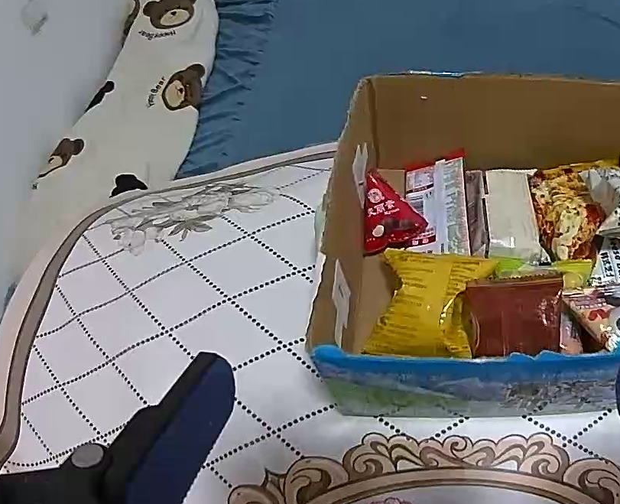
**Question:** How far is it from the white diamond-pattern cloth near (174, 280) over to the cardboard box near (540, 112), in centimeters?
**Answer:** about 35.7 cm

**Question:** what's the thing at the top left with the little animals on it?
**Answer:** it's a piece of cream fabric printed with brown teddy bears.

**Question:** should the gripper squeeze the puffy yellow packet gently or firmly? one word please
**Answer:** gently

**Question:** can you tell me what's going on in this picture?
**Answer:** a dark gripper is reaching in over a patterned white tablecloth, next to an open box full of packaged goods.

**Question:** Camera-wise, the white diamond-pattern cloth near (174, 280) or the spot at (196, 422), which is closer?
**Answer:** the spot at (196, 422)

